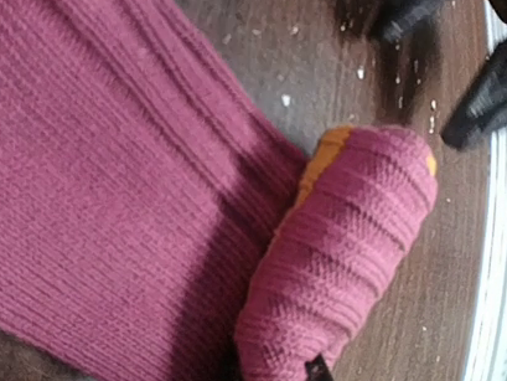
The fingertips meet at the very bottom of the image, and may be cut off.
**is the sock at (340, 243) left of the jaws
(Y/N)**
N

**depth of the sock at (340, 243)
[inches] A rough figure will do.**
3

